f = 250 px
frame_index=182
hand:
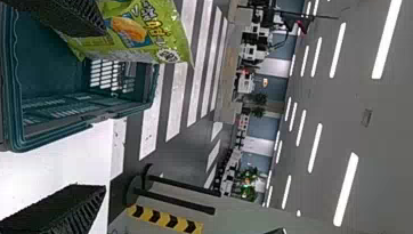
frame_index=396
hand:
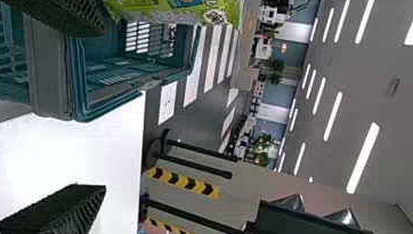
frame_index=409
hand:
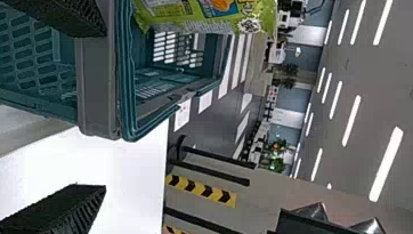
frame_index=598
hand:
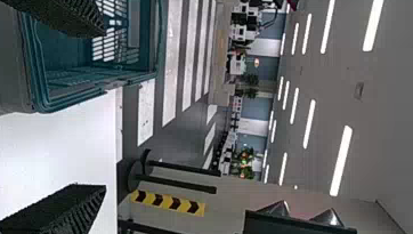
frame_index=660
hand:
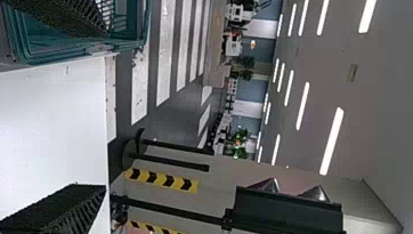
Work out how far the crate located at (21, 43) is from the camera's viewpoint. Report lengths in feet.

0.7 ft

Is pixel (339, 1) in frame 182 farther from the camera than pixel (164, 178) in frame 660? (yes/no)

Yes

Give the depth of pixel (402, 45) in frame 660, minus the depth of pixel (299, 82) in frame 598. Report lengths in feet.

-18.5 ft

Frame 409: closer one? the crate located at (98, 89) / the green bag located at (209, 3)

The crate

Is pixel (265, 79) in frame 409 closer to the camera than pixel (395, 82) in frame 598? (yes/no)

No

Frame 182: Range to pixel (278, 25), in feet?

34.5 ft

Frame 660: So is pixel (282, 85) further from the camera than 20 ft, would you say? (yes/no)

Yes

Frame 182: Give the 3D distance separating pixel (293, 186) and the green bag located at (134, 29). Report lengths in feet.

27.2 ft

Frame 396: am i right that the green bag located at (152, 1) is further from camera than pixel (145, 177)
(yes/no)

No

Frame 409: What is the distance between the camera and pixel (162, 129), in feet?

2.1 ft

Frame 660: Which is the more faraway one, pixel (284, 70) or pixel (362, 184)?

Pixel (284, 70)

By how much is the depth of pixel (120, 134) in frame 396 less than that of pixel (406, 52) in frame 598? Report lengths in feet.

7.0 ft

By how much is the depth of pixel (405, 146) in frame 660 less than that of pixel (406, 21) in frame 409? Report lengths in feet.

5.7 ft

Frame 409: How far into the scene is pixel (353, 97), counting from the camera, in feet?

20.0 ft

